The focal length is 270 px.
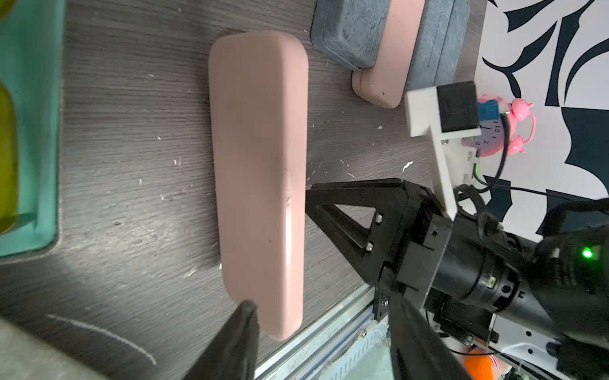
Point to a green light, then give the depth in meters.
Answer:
(588,252), 0.125 meters

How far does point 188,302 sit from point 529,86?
0.72m

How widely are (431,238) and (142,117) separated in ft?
0.58

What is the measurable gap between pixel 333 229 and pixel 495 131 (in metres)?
0.43

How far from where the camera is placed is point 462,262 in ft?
0.58

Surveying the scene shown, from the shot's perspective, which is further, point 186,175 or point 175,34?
point 186,175

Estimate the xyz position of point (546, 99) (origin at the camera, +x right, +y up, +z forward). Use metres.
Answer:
(0.515, 0.179, 0.530)

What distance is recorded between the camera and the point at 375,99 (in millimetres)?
273

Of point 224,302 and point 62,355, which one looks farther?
point 224,302

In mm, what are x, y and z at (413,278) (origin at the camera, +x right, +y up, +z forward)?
(66, -49, 165)

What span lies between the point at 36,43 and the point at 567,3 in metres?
0.78

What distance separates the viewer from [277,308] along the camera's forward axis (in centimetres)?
16.3

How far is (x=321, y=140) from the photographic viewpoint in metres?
0.27

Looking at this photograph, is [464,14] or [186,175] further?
[464,14]

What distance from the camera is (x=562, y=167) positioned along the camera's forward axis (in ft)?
1.76

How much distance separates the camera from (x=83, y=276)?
6.29 inches

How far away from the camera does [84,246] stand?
156mm

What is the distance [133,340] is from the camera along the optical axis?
18.9 centimetres
